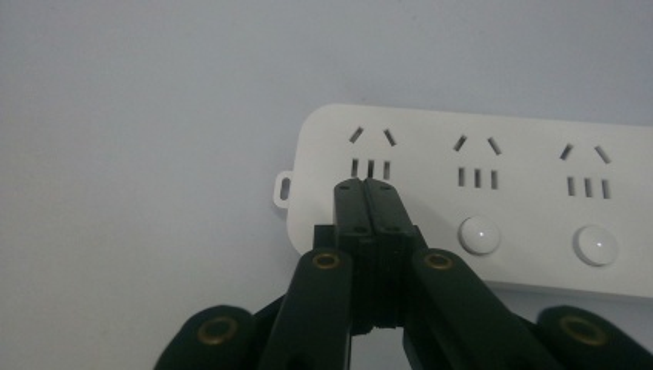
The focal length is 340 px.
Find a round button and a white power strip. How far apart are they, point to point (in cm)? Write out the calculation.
Round button: pixel (479, 235), depth ≈ 12.4 cm
White power strip: pixel (524, 190), depth ≈ 12.9 cm
Offset in the image plane ≈ 2.6 cm
Depth offset = 12.9 - 12.4 = 0.5 cm
Straight-line distance = √(offset in the image plane² + depth offset²) = √(2.6² + 0.5²) = 2.6 cm
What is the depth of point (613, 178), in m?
0.128
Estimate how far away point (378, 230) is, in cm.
7.4
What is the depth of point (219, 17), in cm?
19.6
